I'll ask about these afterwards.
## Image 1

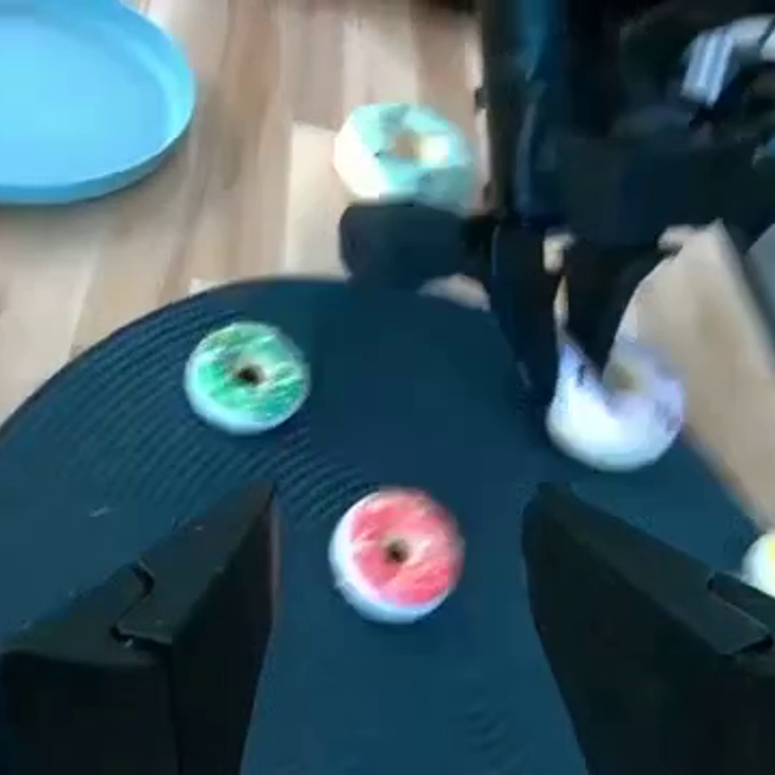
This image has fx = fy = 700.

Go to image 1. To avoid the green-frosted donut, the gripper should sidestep right.
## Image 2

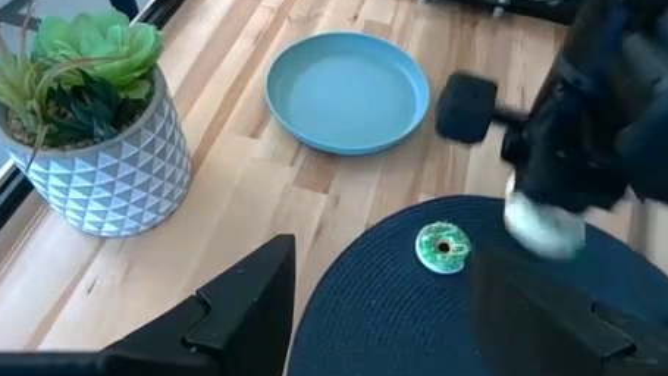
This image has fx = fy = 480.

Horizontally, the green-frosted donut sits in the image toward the right.
